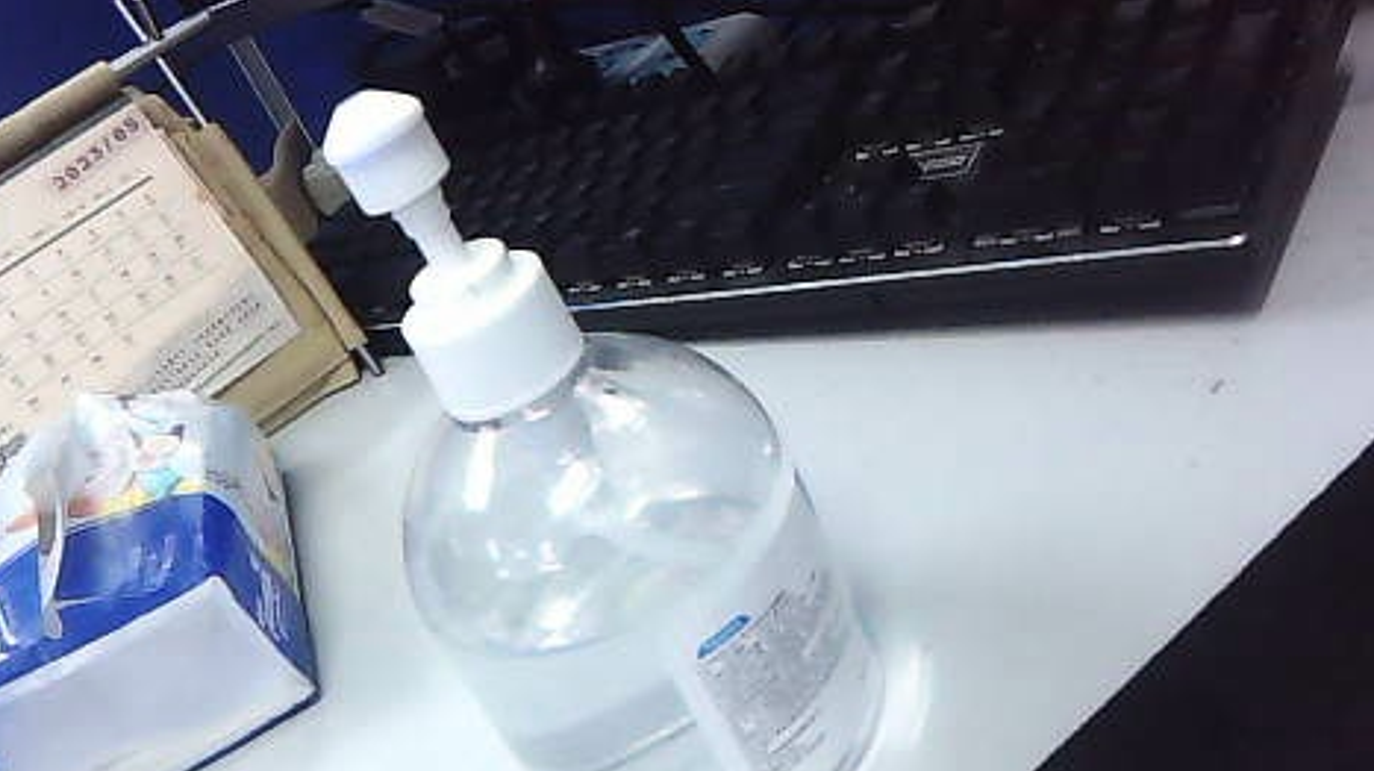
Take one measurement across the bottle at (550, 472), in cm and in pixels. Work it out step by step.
Physical size ≈ 7.5 cm
Opposite edges: (405, 549), (733, 377)
Size in pixels = √((733 - 405)² + (549 - 377)²) = 370 px
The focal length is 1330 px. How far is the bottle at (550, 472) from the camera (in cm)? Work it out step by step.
Distance from the camera = focal length × physical size / size in pixels = 1330 × 7.5 / 370 = 27.0 cm
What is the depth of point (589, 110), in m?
0.570
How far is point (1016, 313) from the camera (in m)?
0.400
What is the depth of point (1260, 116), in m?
0.350
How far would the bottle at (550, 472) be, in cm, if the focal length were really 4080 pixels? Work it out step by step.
Distance from the camera = focal length × physical size / size in pixels = 4080 × 7.5 / 370 = 82.7 cm
